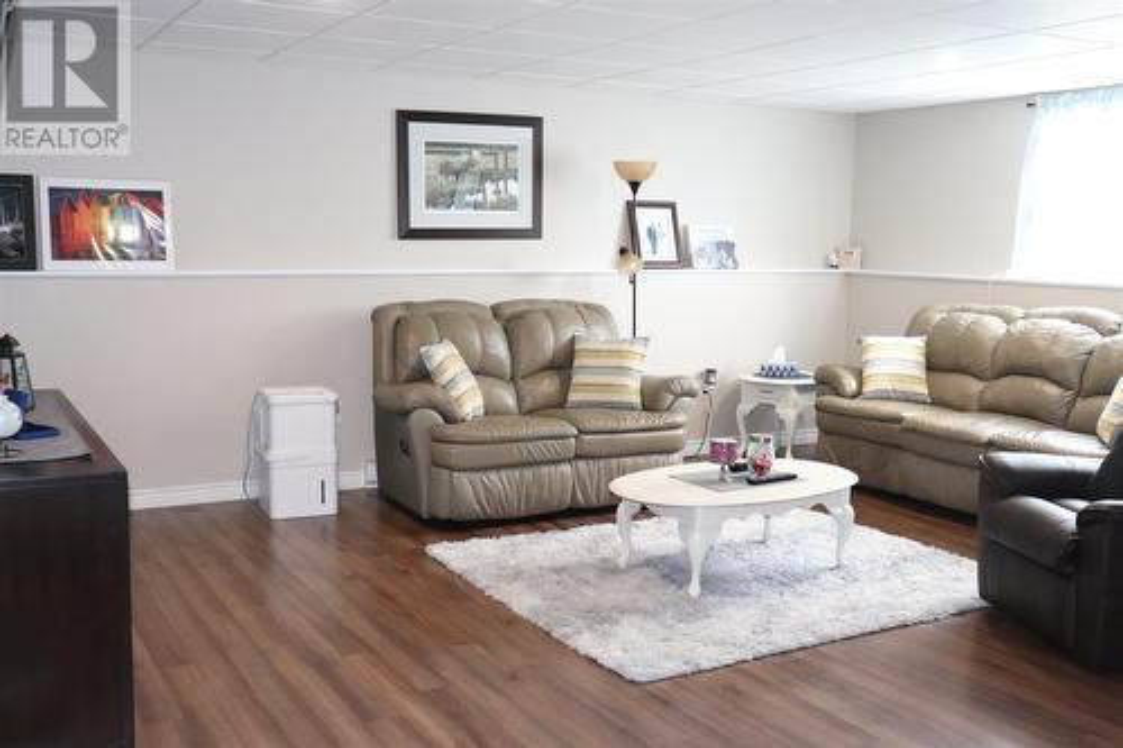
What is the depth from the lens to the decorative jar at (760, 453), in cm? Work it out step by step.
Edge pixels: (760, 433), (760, 478)
Physical size across the line of sight ≈ 18.6 cm
Size in the image = 478 - 433 = 45 px
Focal length ≈ 1160 px
Distance = focal length · physical size / size in the image = 1160 · 18.6 / 45 = 479.5 cm
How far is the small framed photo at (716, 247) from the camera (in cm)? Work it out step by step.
Edge pixels: (688, 248), (737, 248)
Physical size across the line of sight ≈ 31.3 cm
Size in the image = 737 - 688 = 49 px
Distance = focal length · physical size / size in the image = 1160 · 31.3 / 49 = 741.0 cm
